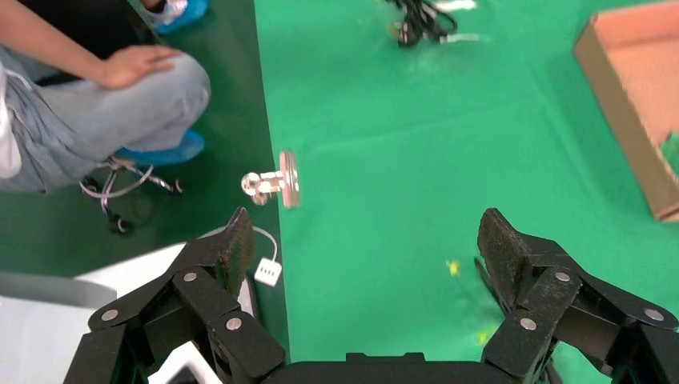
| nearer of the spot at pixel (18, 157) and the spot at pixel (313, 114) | spot at pixel (313, 114) |
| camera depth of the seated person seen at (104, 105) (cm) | 80 |
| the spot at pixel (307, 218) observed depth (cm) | 40 |
